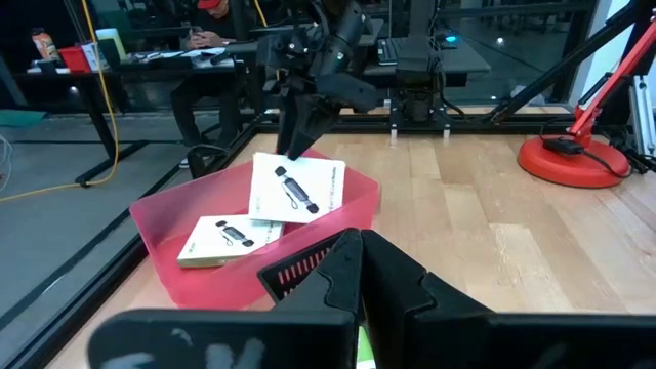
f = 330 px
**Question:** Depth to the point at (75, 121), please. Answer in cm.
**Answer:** 375.2 cm

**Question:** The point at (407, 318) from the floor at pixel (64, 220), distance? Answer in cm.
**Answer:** 264.4 cm

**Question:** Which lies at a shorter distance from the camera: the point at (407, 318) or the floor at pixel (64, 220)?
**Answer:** the point at (407, 318)

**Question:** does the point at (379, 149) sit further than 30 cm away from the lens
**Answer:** yes

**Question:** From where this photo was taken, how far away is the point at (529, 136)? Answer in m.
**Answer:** 0.665 m

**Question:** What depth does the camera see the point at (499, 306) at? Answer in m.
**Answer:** 0.322 m

